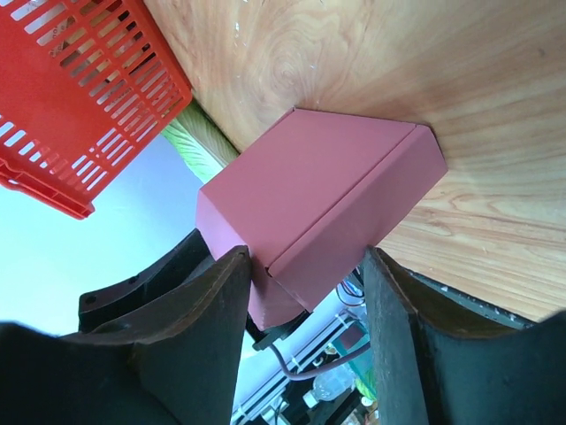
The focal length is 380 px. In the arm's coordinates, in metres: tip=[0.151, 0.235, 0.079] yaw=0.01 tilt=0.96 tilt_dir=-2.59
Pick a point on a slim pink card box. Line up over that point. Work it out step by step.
Slim pink card box: pixel (311, 197)
Going straight down, the gripper lands at: (421, 149)
Error right in the picture: about -0.014 m
Error up in the picture: about -0.003 m
Picture right, in the arm's axes = (cos(yaw), sin(yaw)) = (cos(0.01), sin(0.01)) = (1.000, 0.010)
Picture up, in the arm's axes = (-sin(yaw), cos(yaw)) = (-0.010, 1.000)
Move = error right * picture right + error up * picture up = -0.014 * (1.000, 0.010) + (-0.003) * (-0.010, 1.000) = (-0.014, -0.003) m
Target = tip + move = (0.151, 0.235) + (-0.014, -0.003) = (0.137, 0.232) m
Distance to move = sqrt((-0.014)^2 + (-0.003)^2) = 0.014 m
Lined up before moving (within 0.02 m)? 0.014 < 0.02, so yes
